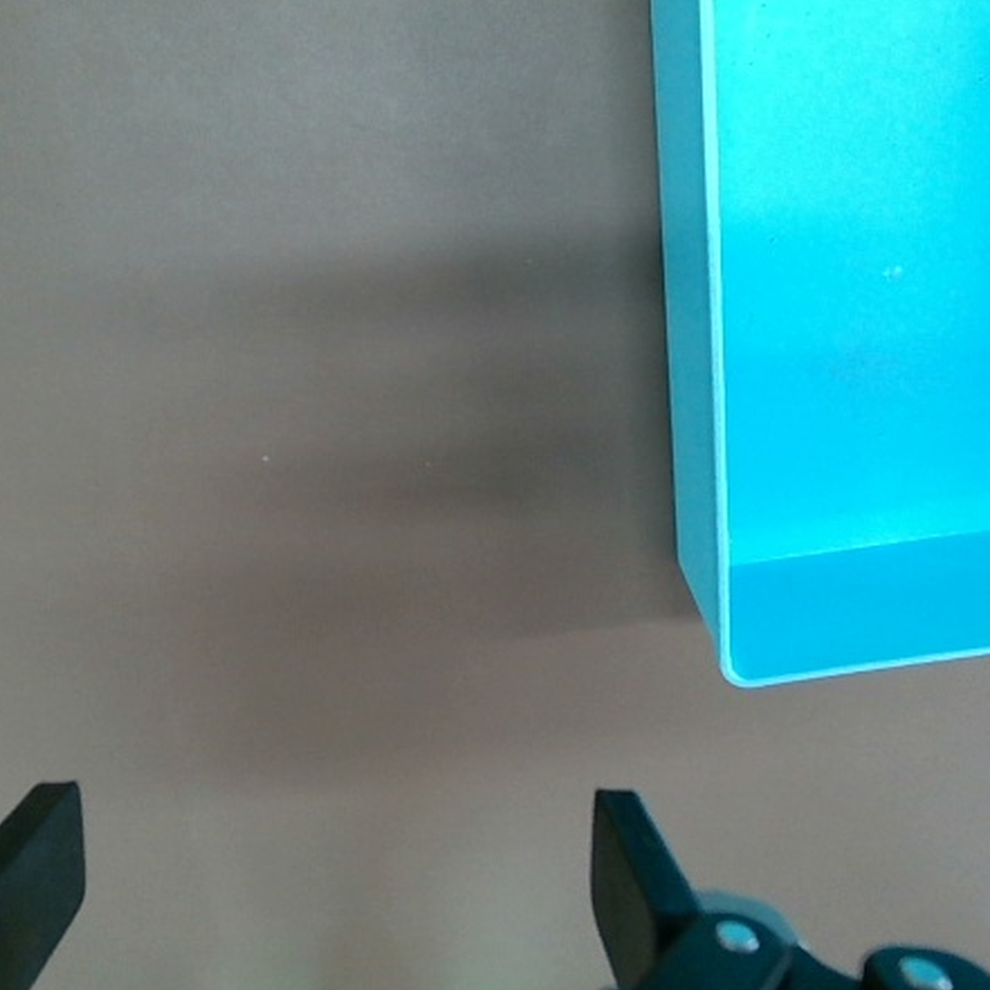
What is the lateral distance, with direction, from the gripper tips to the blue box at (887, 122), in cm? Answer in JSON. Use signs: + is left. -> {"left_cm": -24.1}
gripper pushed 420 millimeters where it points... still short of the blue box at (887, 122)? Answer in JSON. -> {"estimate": false}
